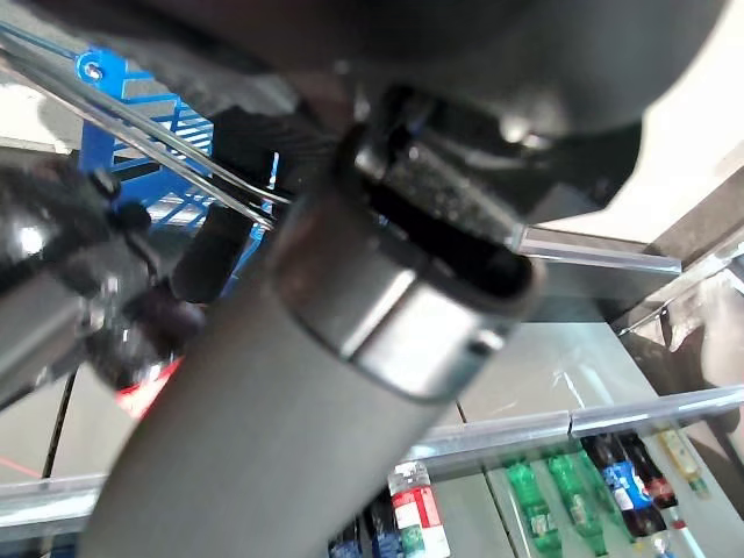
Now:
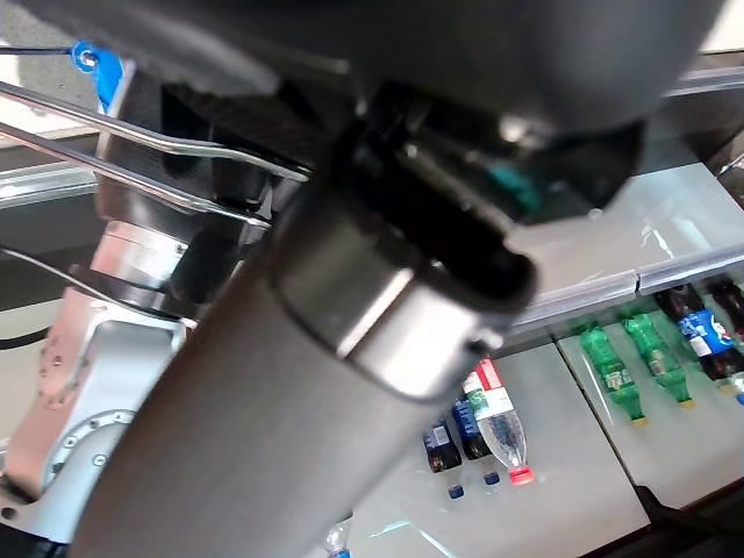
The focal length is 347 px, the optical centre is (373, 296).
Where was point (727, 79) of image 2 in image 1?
[631, 261]
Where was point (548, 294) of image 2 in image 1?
[492, 423]
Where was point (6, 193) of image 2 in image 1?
out of view
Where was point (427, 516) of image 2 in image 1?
out of view
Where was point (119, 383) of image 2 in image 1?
out of view
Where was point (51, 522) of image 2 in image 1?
out of view
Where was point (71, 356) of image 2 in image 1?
out of view
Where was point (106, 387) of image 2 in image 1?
out of view
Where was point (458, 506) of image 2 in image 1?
out of view
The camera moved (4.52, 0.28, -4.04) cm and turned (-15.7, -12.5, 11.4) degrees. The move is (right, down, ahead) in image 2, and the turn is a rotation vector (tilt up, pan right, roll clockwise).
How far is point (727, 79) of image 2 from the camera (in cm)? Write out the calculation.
In image 1: (631, 261)
Lens distortion: too large to triangulate
Estimated depth: about 76.8 cm
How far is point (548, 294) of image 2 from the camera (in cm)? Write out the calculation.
In image 1: (492, 423)
Lens distortion: small
With the camera's turn undone = (492, 423) rotated by (15.7, 12.5, -11.4) degrees = (591, 296)
Disparity in x = 591 - 548 = 43 px
Pixels from centre = 591 - 373 = 218 px
Depth = (focal length * move right - pixels from centre * move ahead) / disparity = (347 * 4.52 - 218 * (-4.04)) / 43 = (1568.44 - (-880.72)) / 43 = 2449.16 / 43 = 57.0 cm
